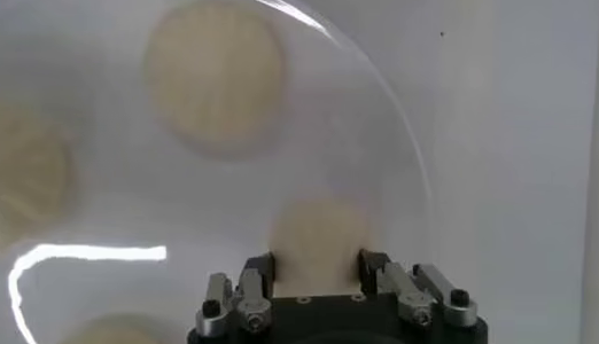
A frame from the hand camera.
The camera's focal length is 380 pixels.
how far between the spot at [449, 129] and the spot at [538, 219]
Answer in cm. Tell me briefly. Answer: 11.5 cm
Out of the spot at [449, 129] and the spot at [189, 80], which one is the farther away? Tell me briefly. Answer: The spot at [449, 129] is more distant.
Which object has the greater depth, the spot at [80, 259] or the spot at [528, 330]? Tell me briefly. Answer: The spot at [528, 330] sits farther back.
Guess how far the spot at [148, 31] is from the lens. Answer in cm. Tell me briefly. Answer: The spot at [148, 31] sits about 22.6 cm away.
What is the depth value of the spot at [538, 219]? Answer in cm. Tell me briefly. Answer: About 31.7 cm.
Depth to the spot at [469, 87], please. Answer in cm. Tell me briefly. Answer: It's roughly 29.9 cm from the lens.
